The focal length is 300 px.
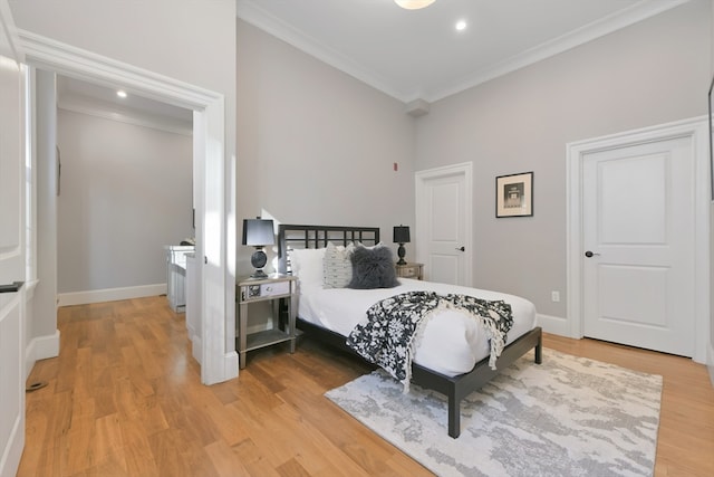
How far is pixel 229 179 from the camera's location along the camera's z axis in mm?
2336

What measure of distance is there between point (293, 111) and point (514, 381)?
3329 mm

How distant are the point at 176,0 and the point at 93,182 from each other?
149 inches

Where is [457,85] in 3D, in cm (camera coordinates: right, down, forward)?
(141, -214, 418)

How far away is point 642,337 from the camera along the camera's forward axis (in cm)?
293

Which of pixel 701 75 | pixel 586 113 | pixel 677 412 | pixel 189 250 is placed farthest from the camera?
pixel 189 250

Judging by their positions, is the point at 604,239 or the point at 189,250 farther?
the point at 189,250

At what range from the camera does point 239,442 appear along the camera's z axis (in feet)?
5.24

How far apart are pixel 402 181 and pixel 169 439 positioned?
3.97 m

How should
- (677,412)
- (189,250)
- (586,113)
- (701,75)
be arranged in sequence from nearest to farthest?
(677,412), (701,75), (586,113), (189,250)

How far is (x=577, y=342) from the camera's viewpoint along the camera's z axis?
3131mm

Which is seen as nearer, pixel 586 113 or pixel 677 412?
pixel 677 412

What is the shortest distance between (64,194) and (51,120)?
2199mm

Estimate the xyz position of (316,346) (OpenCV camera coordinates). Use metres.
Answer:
(-0.41, 1.08, 2.99)

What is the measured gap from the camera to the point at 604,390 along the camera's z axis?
6.99 ft

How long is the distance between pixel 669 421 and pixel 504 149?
299 centimetres

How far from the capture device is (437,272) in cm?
452

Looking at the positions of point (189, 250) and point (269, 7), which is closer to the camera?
point (269, 7)

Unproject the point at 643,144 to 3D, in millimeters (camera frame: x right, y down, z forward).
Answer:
(2788, -913, 2912)

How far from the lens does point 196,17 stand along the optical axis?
2.16 meters

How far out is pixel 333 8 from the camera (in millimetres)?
2863

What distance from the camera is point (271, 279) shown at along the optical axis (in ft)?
8.68

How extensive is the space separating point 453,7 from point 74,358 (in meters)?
4.68
